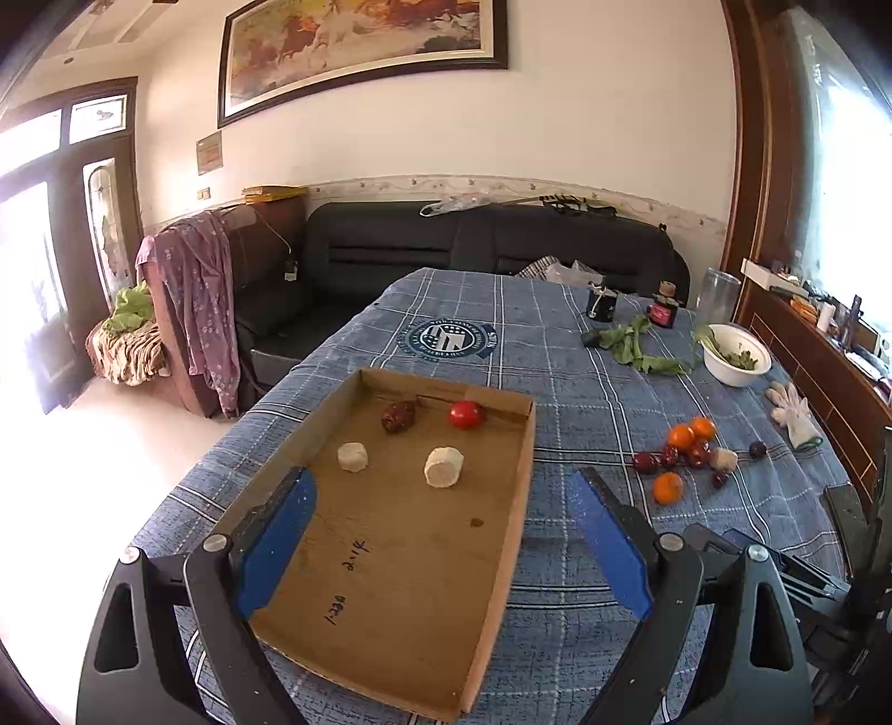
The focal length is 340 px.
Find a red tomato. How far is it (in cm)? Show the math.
Pixel: (466, 414)
Edges: (449, 414), (483, 414)
Apparent size = 483 − 449 = 34 px
True size ≈ 3.6 cm
Distance from the camera = focal length × true size ÷ apparent size = 340 × 3.6 ÷ 34 = 36.0 cm
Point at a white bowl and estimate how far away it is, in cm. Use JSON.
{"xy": [732, 338], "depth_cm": 46.6}
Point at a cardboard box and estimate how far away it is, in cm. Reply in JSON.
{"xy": [416, 562], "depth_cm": 22.9}
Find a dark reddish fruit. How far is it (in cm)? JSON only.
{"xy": [642, 462], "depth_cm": 30.3}
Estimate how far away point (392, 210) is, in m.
1.464
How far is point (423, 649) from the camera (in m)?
0.170
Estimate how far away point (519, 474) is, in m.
0.303
